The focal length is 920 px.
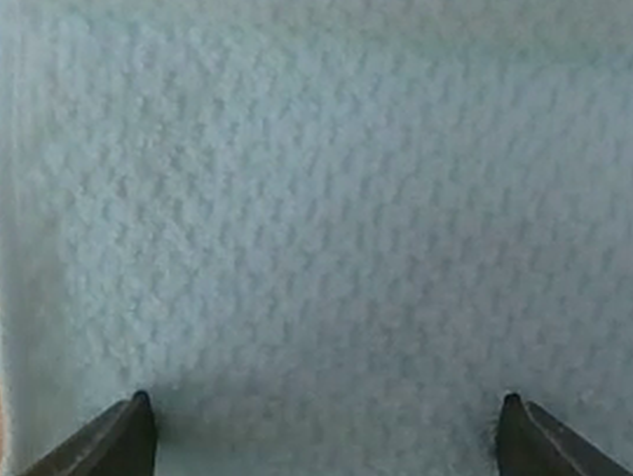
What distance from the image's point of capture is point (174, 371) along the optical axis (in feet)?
0.471

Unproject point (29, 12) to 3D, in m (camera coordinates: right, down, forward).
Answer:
(-0.043, -0.033, 0.139)

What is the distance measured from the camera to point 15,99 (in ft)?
0.461

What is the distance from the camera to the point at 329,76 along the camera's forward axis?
13.9 centimetres

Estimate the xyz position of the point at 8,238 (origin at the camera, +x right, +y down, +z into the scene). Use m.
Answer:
(-0.048, 0.000, 0.143)

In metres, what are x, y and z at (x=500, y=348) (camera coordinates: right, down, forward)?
(0.028, 0.017, 0.140)

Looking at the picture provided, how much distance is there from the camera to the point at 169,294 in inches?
5.59

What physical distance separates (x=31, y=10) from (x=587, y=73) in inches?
3.27

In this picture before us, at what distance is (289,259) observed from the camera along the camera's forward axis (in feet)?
0.460

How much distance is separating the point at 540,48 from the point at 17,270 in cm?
8.6

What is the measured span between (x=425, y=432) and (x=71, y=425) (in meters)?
0.056

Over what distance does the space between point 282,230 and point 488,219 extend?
0.102 feet

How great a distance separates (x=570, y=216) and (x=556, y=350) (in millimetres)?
21

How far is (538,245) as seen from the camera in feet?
0.454

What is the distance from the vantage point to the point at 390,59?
0.138m

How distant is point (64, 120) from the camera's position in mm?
140

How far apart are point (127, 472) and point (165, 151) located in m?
0.048

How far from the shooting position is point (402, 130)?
13.8 cm
